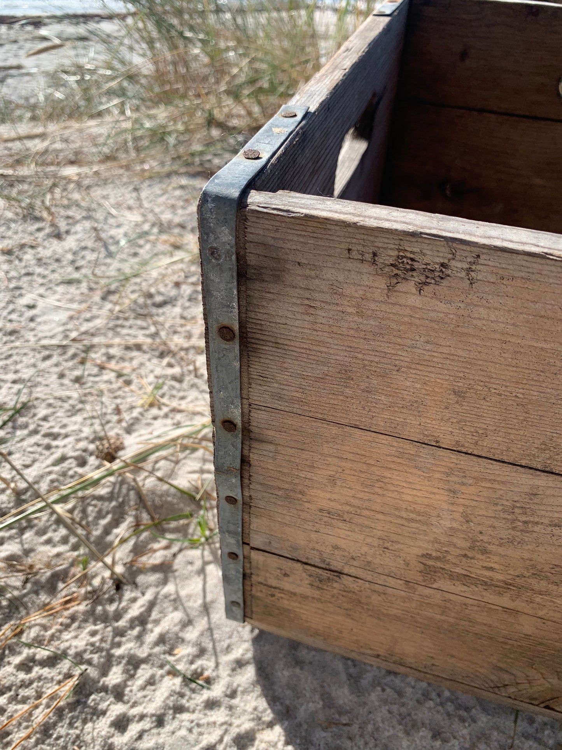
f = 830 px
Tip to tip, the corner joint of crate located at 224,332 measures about 10.6 inches.
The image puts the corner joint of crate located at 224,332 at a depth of 17.2 inches.
